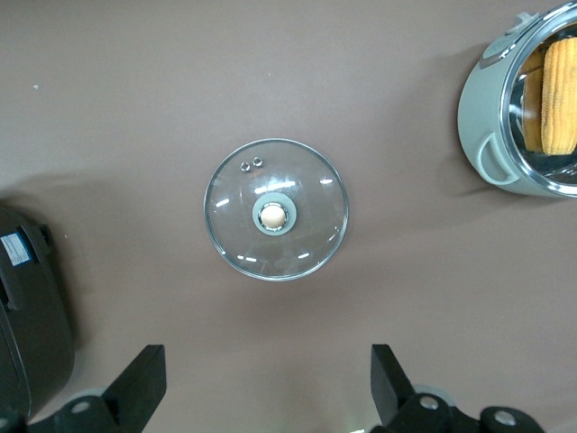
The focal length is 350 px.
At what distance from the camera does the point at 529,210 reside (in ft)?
1.916

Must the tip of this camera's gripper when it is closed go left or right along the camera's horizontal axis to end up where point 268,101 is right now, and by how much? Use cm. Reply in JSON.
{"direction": "left", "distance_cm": 2.7}

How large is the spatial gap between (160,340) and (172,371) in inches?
2.49

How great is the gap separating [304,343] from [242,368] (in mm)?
123

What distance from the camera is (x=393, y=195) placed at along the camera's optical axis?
22.89 inches

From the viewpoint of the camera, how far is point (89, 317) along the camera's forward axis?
2.040 ft

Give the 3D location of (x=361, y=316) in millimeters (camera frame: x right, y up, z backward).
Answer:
(125, -169, -617)

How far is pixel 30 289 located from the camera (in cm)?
51.6

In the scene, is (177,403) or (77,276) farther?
(177,403)

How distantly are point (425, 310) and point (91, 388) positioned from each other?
0.630 meters

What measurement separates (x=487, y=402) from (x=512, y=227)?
33.1cm

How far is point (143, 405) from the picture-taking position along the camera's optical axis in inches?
5.06

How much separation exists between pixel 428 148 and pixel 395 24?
19.8 cm

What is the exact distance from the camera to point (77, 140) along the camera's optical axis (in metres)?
0.568

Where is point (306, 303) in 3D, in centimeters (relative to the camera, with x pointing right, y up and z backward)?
(2.7, -14.6, -61.5)

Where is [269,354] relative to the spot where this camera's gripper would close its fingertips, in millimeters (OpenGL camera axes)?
(-30, -179, -467)

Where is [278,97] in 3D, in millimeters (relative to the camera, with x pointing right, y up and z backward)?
(-21, 195, -555)

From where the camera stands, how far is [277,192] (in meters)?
0.571

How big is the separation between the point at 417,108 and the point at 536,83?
0.161m

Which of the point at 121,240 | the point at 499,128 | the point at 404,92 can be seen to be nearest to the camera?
the point at 499,128

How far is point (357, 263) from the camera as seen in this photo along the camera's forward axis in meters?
0.602

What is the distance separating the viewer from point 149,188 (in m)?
0.581

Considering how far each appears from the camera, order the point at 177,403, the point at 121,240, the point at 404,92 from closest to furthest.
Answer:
the point at 404,92, the point at 121,240, the point at 177,403

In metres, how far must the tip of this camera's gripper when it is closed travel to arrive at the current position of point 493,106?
0.443

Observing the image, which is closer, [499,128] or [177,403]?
[499,128]

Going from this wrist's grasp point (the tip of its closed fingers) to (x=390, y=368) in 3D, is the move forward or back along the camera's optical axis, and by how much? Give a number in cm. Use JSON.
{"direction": "back", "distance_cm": 3.7}

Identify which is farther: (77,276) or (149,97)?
(77,276)
